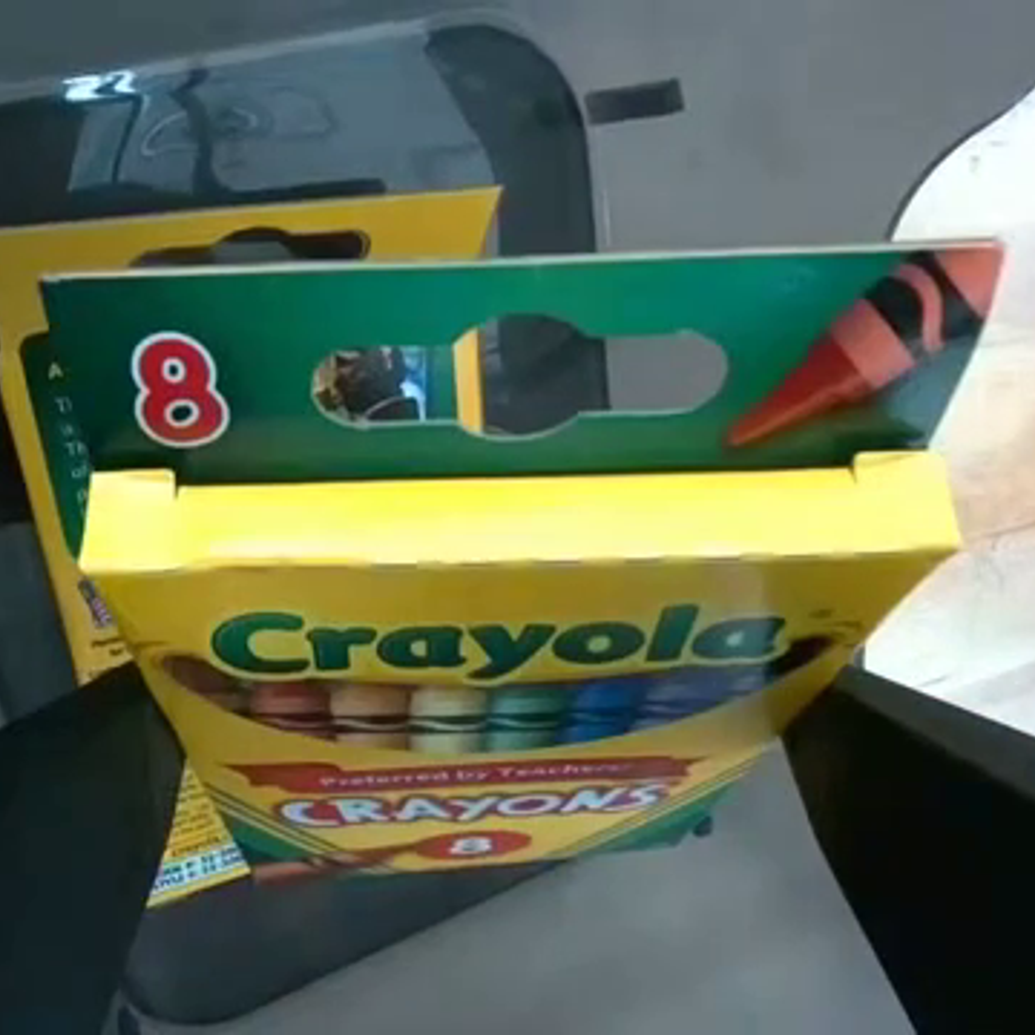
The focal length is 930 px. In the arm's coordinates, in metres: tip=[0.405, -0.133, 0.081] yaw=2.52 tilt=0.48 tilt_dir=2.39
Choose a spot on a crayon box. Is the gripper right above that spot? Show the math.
Crayon box: pixel (487, 636)
Going straight down, the gripper lands at: (487, 687)
Error right in the picture ≈ -0.012 m
Error up in the picture ≈ 0.020 m
Picture right, in the arm's axes = (cos(yaw), sin(yaw)) = (cos(2.52), sin(2.52)) = (-0.813, 0.582)
Picture up, in the arm's axes = (-sin(yaw), cos(yaw)) = (-0.582, -0.813)
Move = error right × picture right + error up × picture up = -0.012 × (-0.813, 0.582) + 0.020 × (-0.582, -0.813) = (-0.002, -0.023) m
New position = tip + move = (0.405, -0.133) + (-0.002, -0.023) = (0.403, -0.156) m
Length of the move = √((-0.002)² + (-0.023)²) = 0.023 m
Lined up (within 0.02 m)? 0.023 ≥ 0.02, so no
